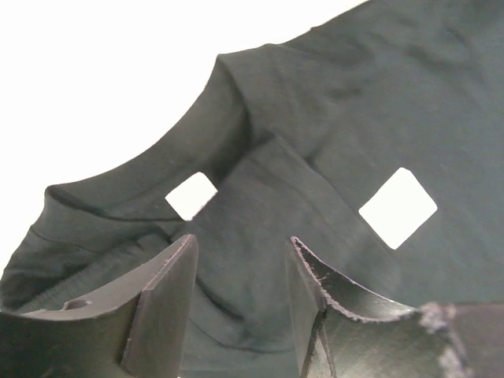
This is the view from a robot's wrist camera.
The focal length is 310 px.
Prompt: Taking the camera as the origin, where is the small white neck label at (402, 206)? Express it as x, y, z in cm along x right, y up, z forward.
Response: [11.6, -1.2, 24.4]

